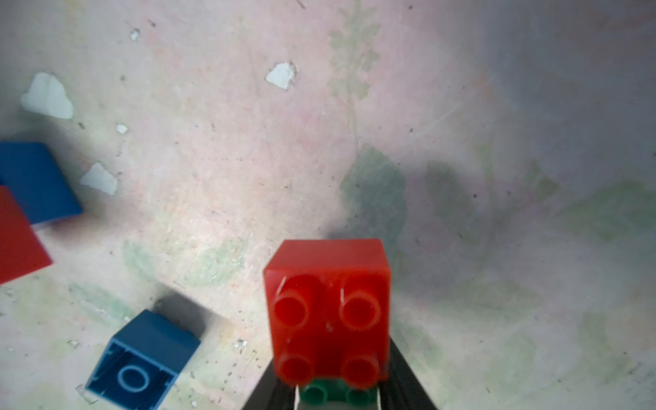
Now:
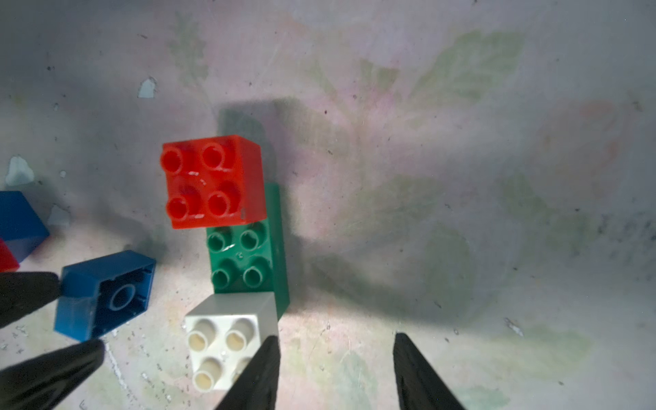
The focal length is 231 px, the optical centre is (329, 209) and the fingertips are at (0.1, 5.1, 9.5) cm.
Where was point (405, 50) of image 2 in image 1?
[575, 171]
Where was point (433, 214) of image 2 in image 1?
[522, 321]
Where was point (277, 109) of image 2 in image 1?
[429, 171]
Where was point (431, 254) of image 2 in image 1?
[504, 351]
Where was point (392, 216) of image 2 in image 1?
[487, 311]
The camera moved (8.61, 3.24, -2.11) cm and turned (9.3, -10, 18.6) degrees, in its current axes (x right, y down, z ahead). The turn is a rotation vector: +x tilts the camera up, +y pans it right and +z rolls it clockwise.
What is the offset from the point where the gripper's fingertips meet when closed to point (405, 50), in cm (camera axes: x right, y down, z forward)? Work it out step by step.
Same point in image 1: (575, 171)
Lens distortion: small
With the camera's turn undone = (575, 171) rotated by (-9.3, 10, -18.6) degrees = (639, 107)
Disparity in x = 639 - 405 = 234 px
Pixels from centre = 639 - 329 = 310 px
Depth = (focal length * move right - pixels from centre * move ahead) / disparity = (231 * 8.61 - 310 * (-2.11)) / 234 = (1988.91 - (-654.1)) / 234 = 2643.01 / 234 = 11.3 cm
Right of the camera: about 3.7 cm
Down from the camera: about -7.3 cm
From the fingertips = (right, down, depth) - fingertips = (3.7, -7.3, 11.3) - (0.1, 5.1, 9.5) = (3.6, -12.4, 1.8) cm
Between the fingers? no
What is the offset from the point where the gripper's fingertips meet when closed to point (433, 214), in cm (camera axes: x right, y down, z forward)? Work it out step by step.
Same point in image 1: (522, 321)
Lens distortion: small
With the camera's turn undone = (522, 321) rotated by (-9.3, 10, -18.6) degrees = (669, 302)
Disparity in x = 669 - 433 = 236 px
Pixels from centre = 669 - 329 = 340 px
Depth = (focal length * move right - pixels from centre * move ahead) / disparity = (231 * 8.61 - 340 * (-2.11)) / 236 = (1988.91 - (-717.4)) / 236 = 2706.31 / 236 = 11.5 cm
Right of the camera = (x - centre x) * depth / focal length = (433 - 329) * 11.5 / 231 = 5.2 cm
Down from the camera = (y - centre y) * depth / focal length = (214 - 209) * 11.5 / 231 = 0.2 cm
From the fingertips = (right, down, depth) - fingertips = (5.2, 0.2, 11.5) - (0.1, 5.1, 9.5) = (5.1, -4.9, 2.0) cm
Between the fingers? no
